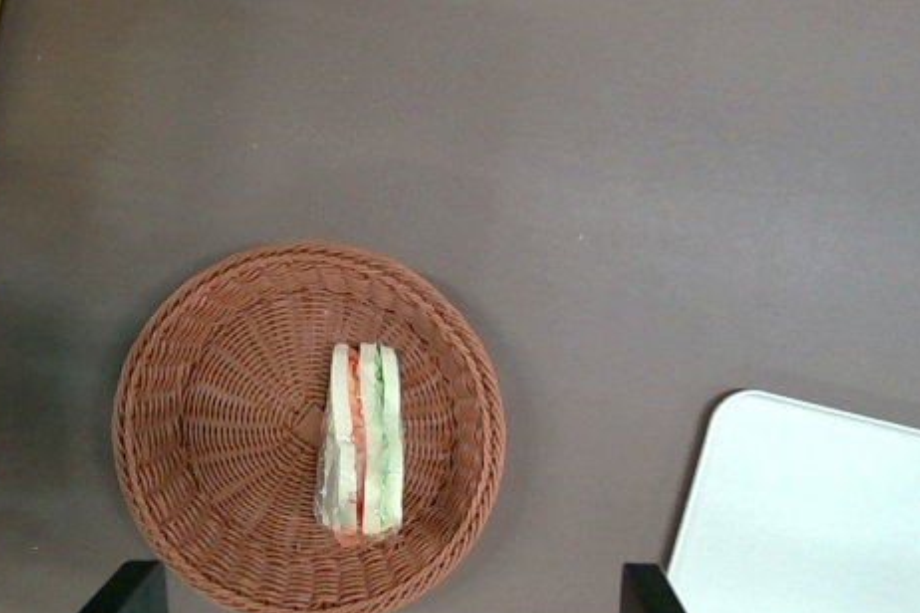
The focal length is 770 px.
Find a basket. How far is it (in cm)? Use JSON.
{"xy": [224, 381], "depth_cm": 61.2}
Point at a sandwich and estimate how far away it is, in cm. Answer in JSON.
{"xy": [361, 454], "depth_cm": 53.3}
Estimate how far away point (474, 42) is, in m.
0.604
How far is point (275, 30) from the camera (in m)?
0.602
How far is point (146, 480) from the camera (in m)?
0.587
